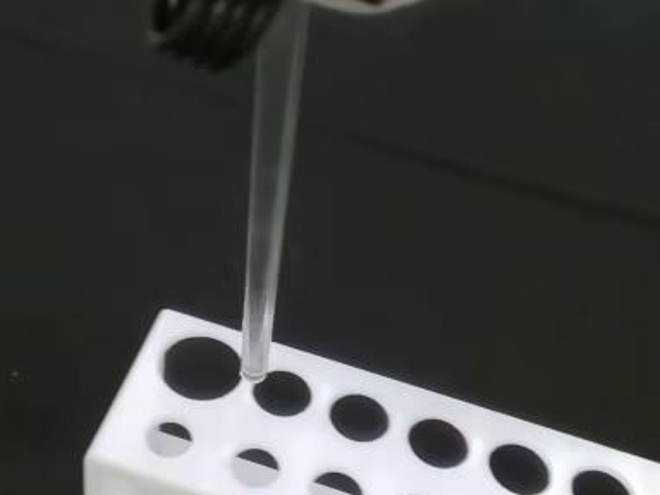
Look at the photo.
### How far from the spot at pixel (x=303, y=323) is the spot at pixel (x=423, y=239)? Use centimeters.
9 centimeters.

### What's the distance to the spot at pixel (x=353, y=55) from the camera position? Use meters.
0.68 meters.

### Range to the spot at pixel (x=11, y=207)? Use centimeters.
54 centimeters.

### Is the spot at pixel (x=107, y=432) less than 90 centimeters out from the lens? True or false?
True.

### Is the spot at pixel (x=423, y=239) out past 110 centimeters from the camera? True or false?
False.

